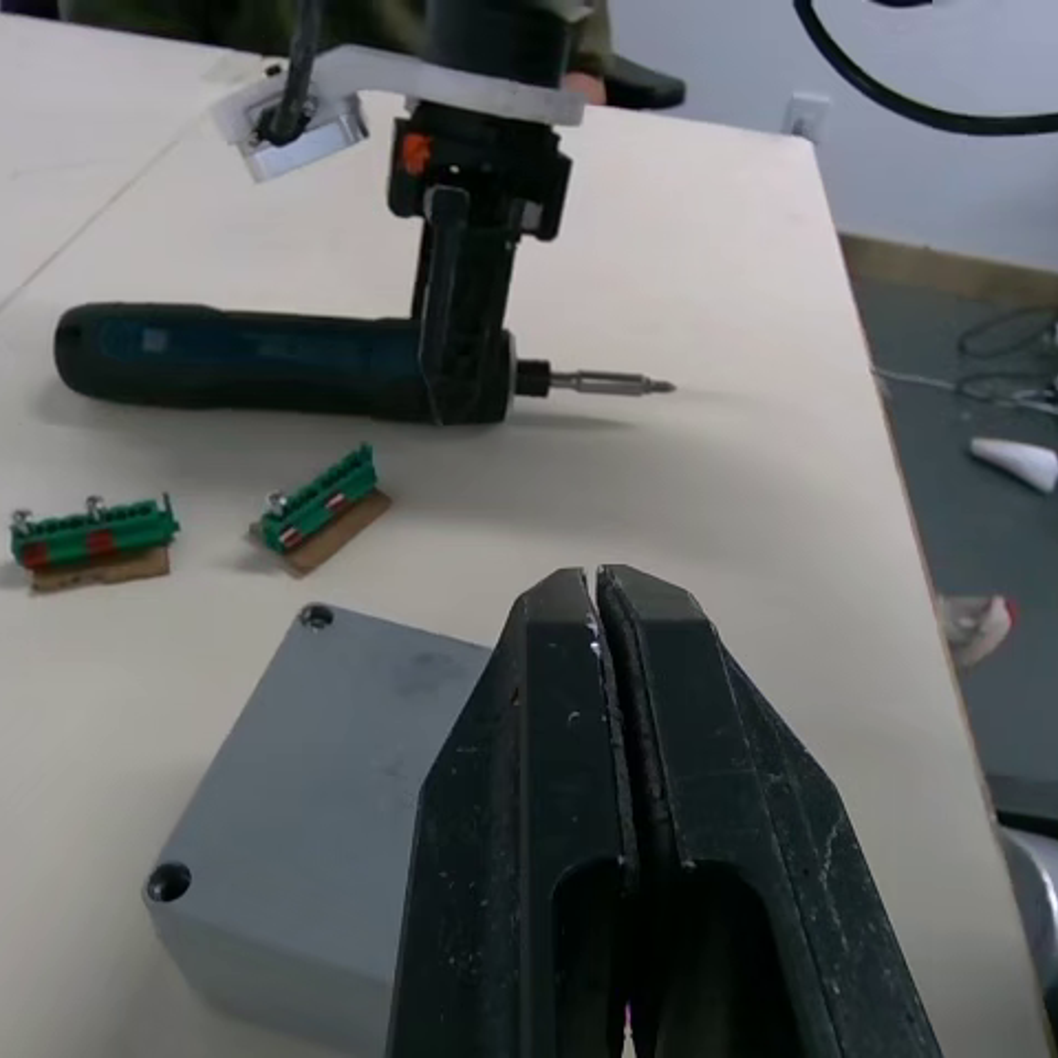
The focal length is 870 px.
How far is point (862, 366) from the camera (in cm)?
41.4
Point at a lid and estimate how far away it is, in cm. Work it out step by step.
Position in the image: (320, 750)
Opposite edges: (251, 1019), (358, 614)
Span in pixels = sqrt((358 - 251)^2 + (1019 - 614)^2) = 419 px
Real span: about 9.0 cm
Depth = focal length * real span / span in pixels = 870 * 9.0 / 419 = 18.7 cm
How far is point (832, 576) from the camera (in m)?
0.311
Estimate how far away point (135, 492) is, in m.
0.301
